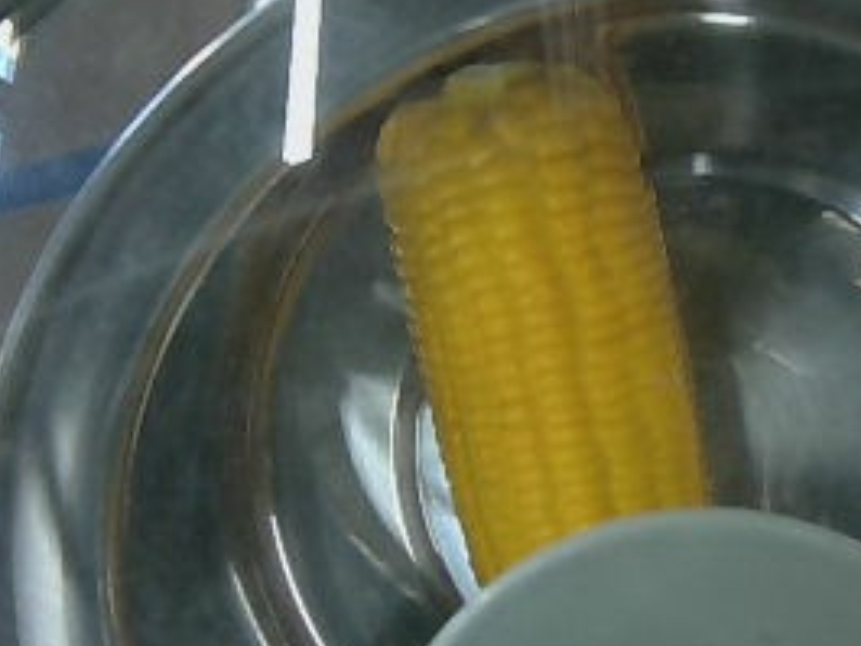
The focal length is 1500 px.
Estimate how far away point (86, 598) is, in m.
0.243
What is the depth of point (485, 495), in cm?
28.2
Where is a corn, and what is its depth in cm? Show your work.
Location: (518, 202)
Endpoints: (417, 337), (670, 279)
Apparent size = sqrt((670 - 417)^2 + (337 - 279)^2) = 260 px
True size ≈ 4.8 cm
Depth = focal length * true size / apparent size = 1500 * 4.8 / 260 = 27.7 cm
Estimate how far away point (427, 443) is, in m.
0.293
